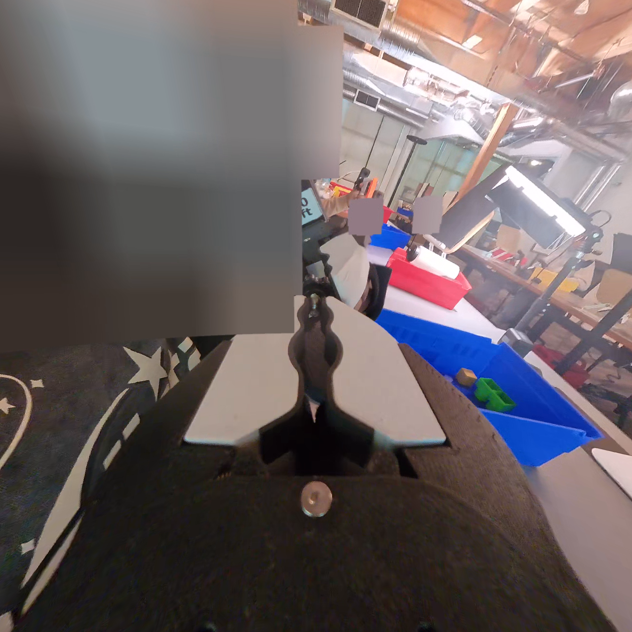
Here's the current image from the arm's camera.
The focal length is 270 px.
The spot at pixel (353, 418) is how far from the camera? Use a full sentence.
Relative to the camera, the spot at pixel (353, 418) sits at a depth of 2.7 in.

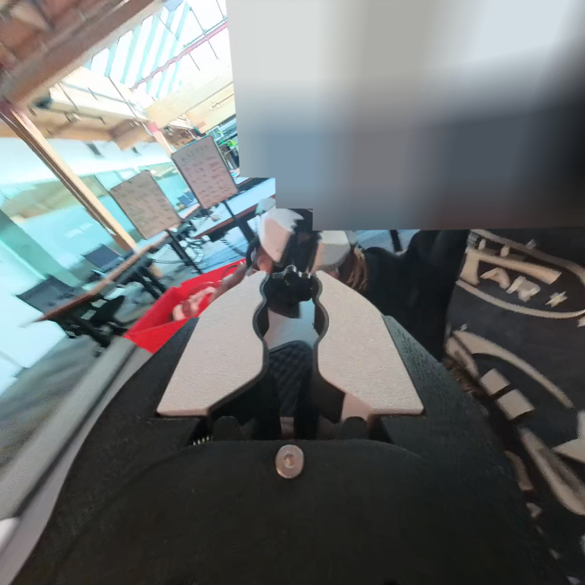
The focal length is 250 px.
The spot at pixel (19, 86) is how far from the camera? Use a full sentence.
Relative to the camera, the spot at pixel (19, 86) sits at a depth of 125.0 in.

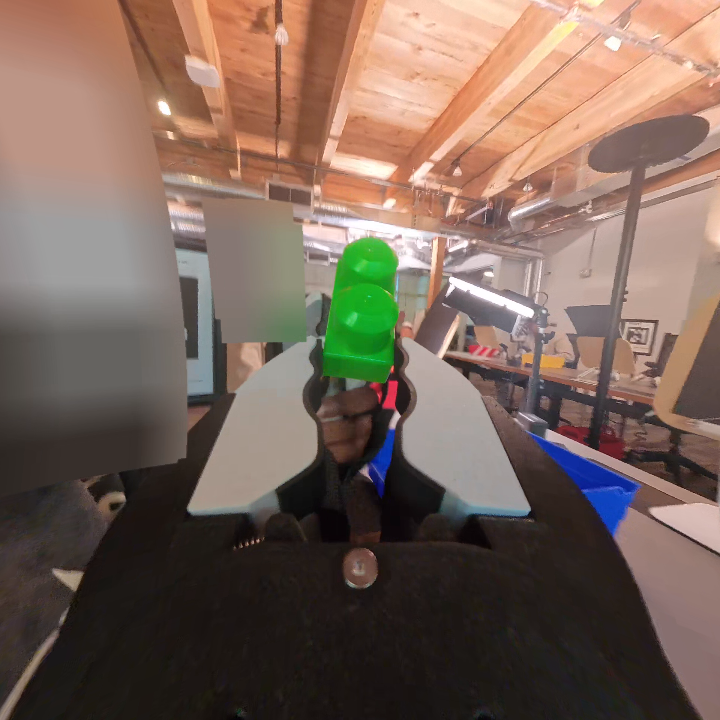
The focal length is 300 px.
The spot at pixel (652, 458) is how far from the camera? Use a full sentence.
Relative to the camera, the spot at pixel (652, 458) sits at a depth of 90.5 in.

